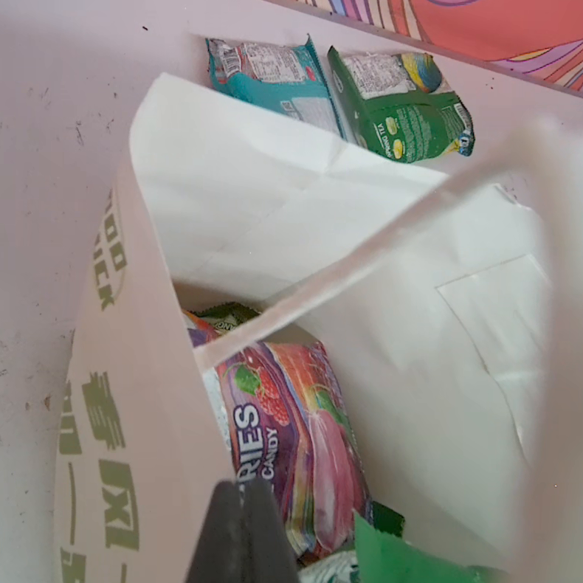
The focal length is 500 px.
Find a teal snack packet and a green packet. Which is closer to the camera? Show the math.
Teal snack packet: pixel (269, 76), depth: about 47.0 cm
Green packet: pixel (407, 116), depth: about 51.9 cm
Compare the depths: 47.0 < 51.9
Answer: teal snack packet
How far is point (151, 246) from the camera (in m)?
0.117
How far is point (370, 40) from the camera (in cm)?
60.7
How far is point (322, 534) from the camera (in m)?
0.221
